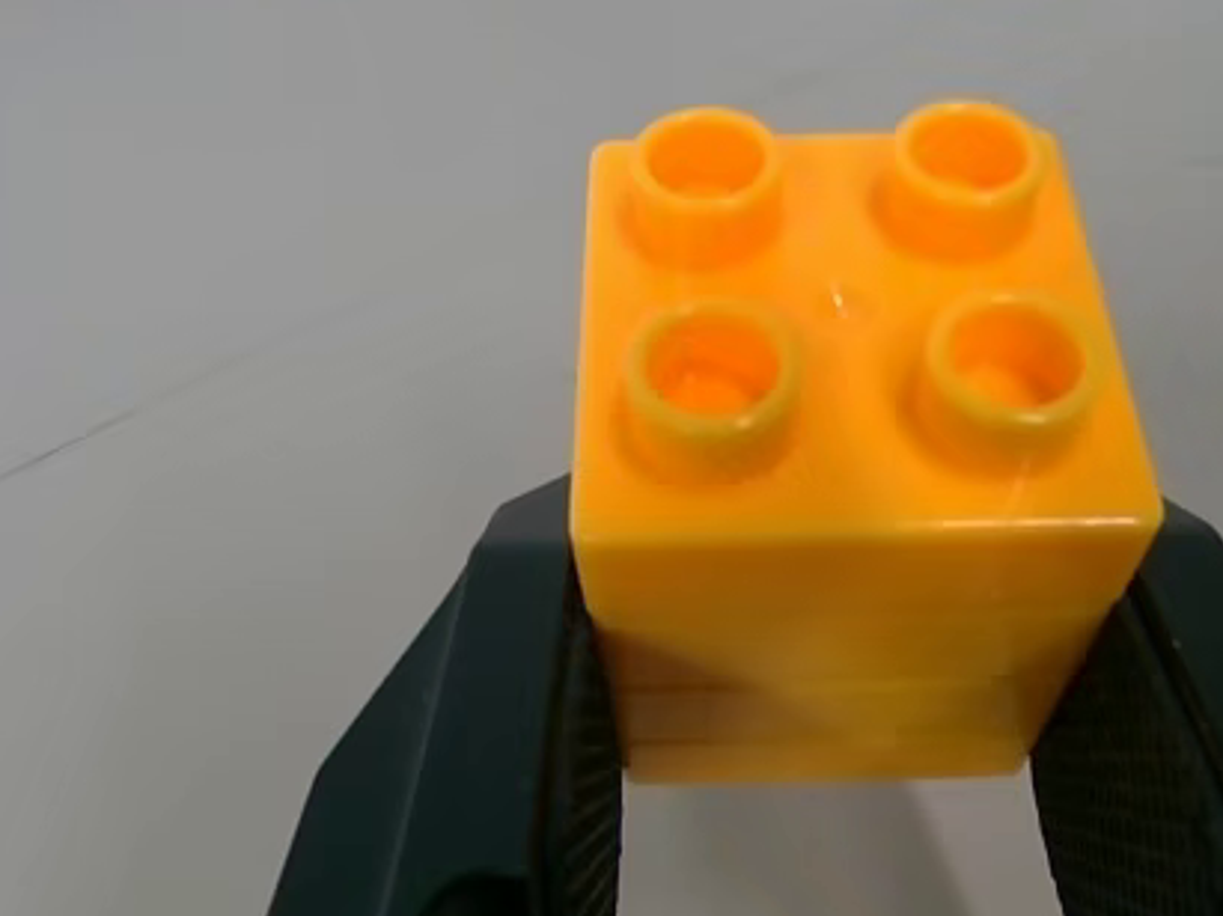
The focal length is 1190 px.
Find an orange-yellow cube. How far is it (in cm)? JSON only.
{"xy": [867, 504], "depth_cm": 6.7}
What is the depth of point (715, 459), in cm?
6.6
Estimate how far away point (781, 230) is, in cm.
7.8
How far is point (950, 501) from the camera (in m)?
0.066
